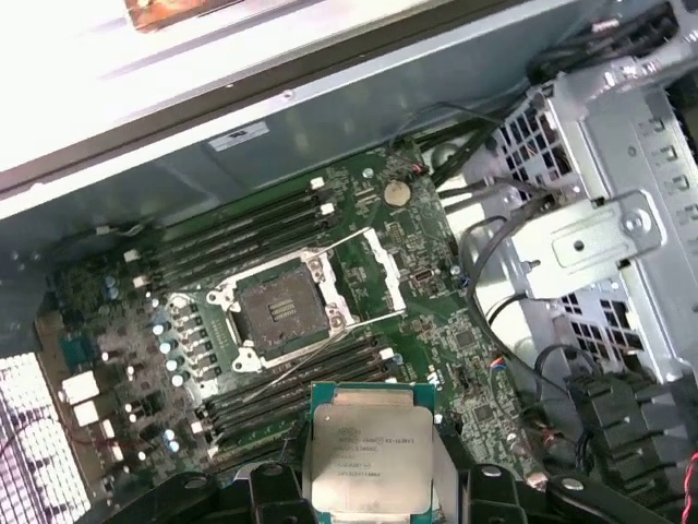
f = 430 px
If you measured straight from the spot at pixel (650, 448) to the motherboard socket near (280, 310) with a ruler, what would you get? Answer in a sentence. The vector from the spot at pixel (650, 448) to the motherboard socket near (280, 310) has a length of 26 centimeters.
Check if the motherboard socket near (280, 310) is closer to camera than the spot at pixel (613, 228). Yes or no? no
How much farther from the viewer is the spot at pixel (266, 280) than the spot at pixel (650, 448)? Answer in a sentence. The spot at pixel (266, 280) is farther from the camera than the spot at pixel (650, 448) by 8 centimeters.
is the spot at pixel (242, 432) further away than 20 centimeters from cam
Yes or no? yes
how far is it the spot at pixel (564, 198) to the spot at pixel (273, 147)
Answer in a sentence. As the crow flies, the spot at pixel (564, 198) to the spot at pixel (273, 147) is 19 centimeters.
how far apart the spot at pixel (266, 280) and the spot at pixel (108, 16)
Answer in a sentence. The direct distance between the spot at pixel (266, 280) and the spot at pixel (108, 16) works out to 26 centimeters.
